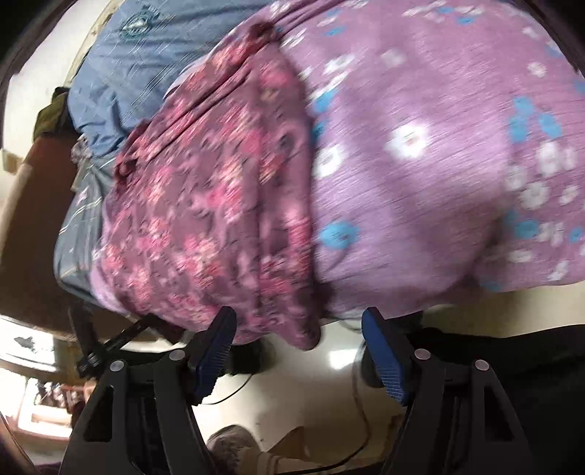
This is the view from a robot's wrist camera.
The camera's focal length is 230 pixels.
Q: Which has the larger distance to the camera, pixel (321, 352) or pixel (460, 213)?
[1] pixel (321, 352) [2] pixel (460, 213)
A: [1] pixel (321, 352)
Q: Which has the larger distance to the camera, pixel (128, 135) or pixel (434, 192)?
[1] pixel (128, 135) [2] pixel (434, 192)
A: [1] pixel (128, 135)
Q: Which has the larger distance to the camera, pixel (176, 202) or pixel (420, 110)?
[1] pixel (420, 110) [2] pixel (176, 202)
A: [2] pixel (176, 202)
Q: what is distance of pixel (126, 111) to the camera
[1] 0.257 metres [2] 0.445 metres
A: [2] 0.445 metres
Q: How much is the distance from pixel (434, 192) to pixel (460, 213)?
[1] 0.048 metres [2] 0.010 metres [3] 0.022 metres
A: [3] 0.022 metres
